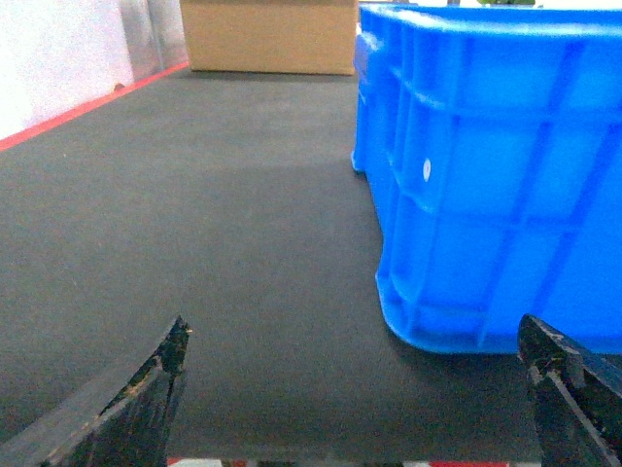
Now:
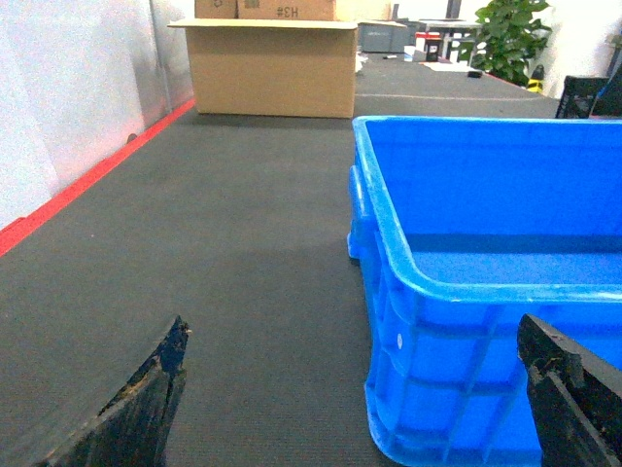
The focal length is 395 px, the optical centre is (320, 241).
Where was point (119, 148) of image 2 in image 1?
[104, 94]
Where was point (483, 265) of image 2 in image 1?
hidden
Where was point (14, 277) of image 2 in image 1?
out of view
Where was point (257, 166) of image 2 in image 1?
[251, 107]
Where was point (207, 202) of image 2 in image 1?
[196, 132]
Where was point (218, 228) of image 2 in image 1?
[206, 151]
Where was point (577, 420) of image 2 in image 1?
on the gripper
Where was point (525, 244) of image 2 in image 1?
hidden
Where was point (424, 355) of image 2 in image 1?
[466, 165]
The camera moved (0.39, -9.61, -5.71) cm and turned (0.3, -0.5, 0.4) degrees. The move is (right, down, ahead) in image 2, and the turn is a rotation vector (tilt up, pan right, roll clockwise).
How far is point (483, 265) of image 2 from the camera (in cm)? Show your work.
In image 1: hidden, so can't triangulate
Depth by eye ≈ 49.0 cm
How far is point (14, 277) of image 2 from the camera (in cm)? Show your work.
In image 1: out of view, so can't triangulate
Depth by eye ≈ 47.1 cm
